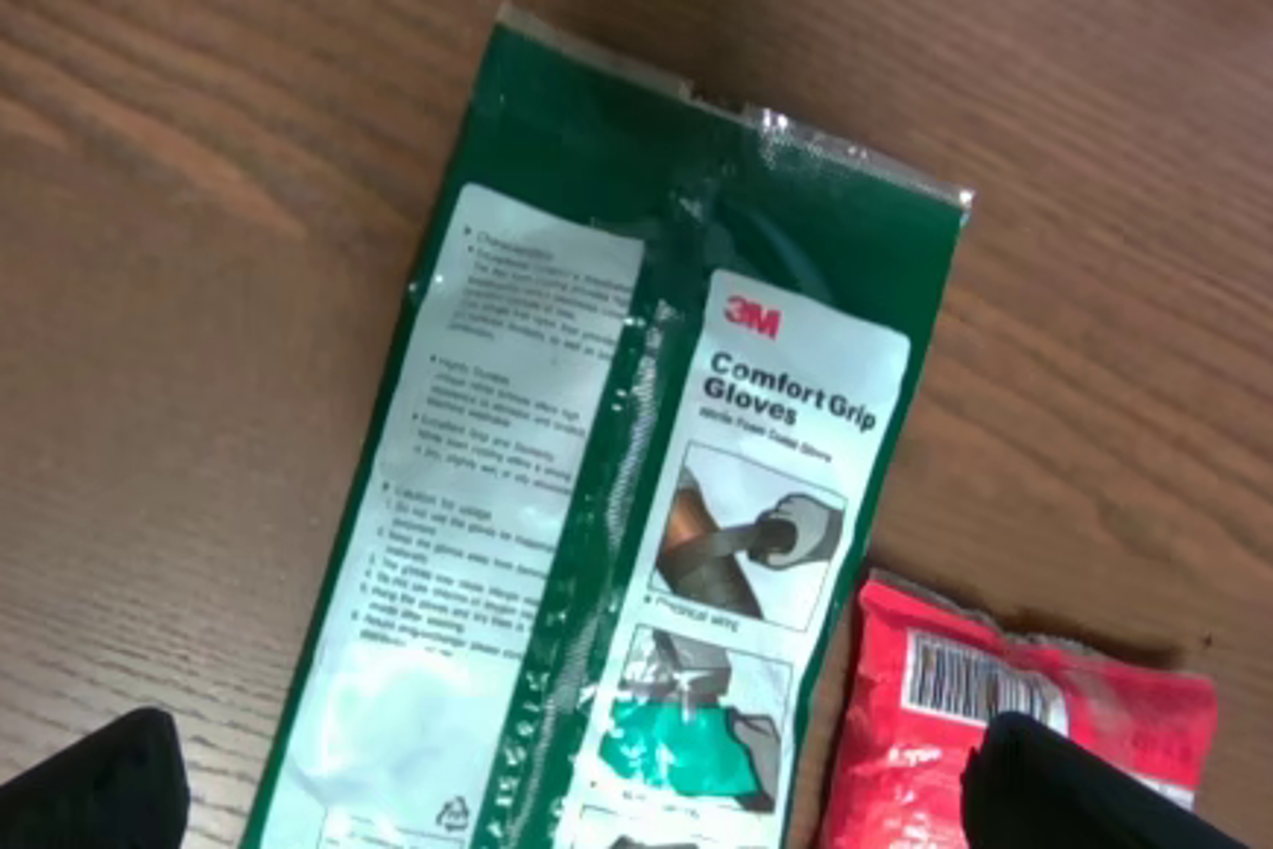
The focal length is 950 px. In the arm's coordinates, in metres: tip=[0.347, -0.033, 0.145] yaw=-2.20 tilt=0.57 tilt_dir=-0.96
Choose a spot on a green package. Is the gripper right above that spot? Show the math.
Green package: pixel (674, 291)
Spot straight below the gripper: (446, 610)
Error right in the picture ~ 0.057 m
Error up in the picture ~ 0.082 m
Picture right, in the arm's axes = (cos(yaw), sin(yaw)) = (cos(-2.20), sin(-2.20)) = (-0.589, -0.808)
Picture up, in the arm's axes = (-sin(yaw), cos(yaw)) = (0.808, -0.589)
Move = error right * picture right + error up * picture up = 0.057 * (-0.589, -0.808) + 0.082 * (0.808, -0.589) = (0.033, -0.094) m
Target = tip + move = (0.347, -0.033) + (0.033, -0.094) = (0.380, -0.127) m
Length of the move = sqrt(0.033**2 + (-0.094)**2) = 0.100 m
Lined up (within 0.02 m)? 0.100 >= 0.02, so no
